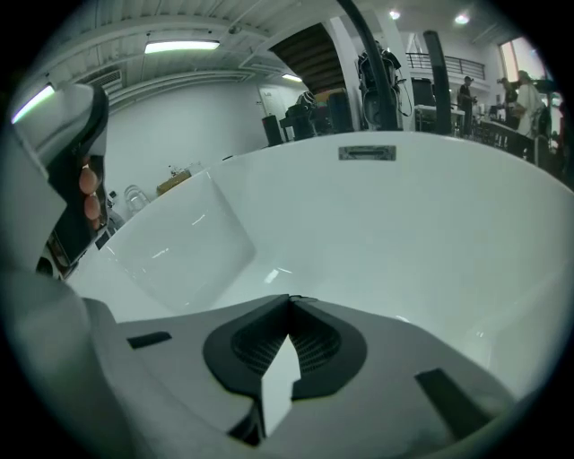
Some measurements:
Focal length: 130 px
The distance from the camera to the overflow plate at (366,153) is 21.9 centimeters.
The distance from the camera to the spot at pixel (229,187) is 57.9 centimeters.
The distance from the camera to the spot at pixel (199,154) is 249.0 centimeters.
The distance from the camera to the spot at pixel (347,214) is 32.1 centimeters.
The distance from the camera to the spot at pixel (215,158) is 279.7 centimeters.
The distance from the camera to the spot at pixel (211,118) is 239.8 centimeters.
